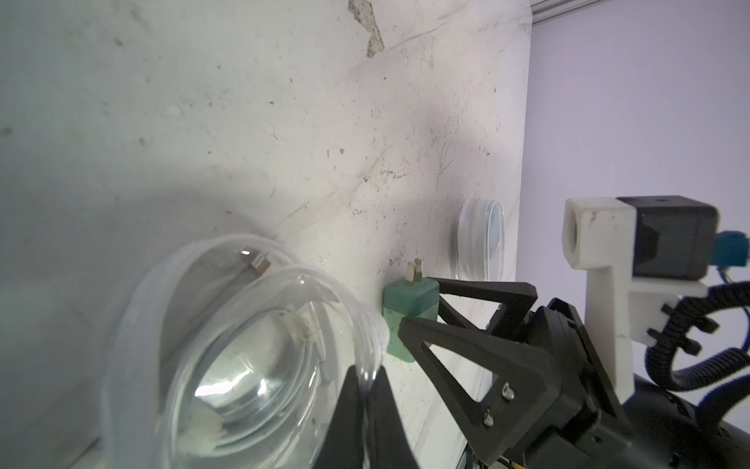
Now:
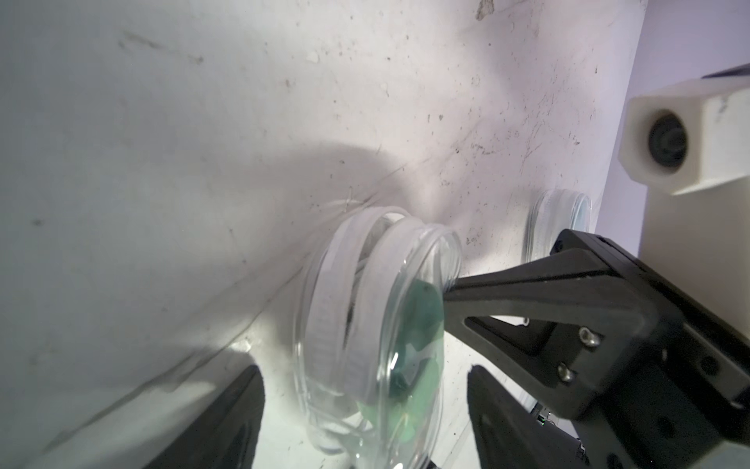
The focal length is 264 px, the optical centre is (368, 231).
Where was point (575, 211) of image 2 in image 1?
[488, 217]
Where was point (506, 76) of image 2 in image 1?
[407, 105]
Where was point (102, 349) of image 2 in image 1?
out of view
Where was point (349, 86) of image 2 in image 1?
[225, 135]
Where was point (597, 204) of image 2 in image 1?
[516, 203]
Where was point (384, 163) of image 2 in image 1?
[281, 205]
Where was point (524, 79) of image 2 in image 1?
[426, 105]
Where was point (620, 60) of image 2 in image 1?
[515, 80]
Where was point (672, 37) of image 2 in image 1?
[552, 59]
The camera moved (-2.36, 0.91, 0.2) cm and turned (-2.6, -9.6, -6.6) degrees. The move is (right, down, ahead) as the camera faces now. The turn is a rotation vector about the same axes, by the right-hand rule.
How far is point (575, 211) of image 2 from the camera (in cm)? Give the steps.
In image 1: (488, 217)
Lens distortion: small
Corrected for the turn = (488, 217) rotated by (2.6, 9.6, 6.6) degrees = (548, 221)
Disparity in x = 548 - 575 = -27 px
Pixels from centre = 548 - 368 = 180 px
Depth = (focal length × move right - pixels from centre × move ahead) / disparity = (264 × (-2.36) - 180 × 0.2) / (-27) = (-623.04 - 36) / (-27) = -659.04 / (-27) = 24.4 cm
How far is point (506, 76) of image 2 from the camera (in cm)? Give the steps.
In image 1: (407, 105)
Lens distortion: small, but non-square pixels can throw off triangulation
Depth by eye ≈ 18.1 cm
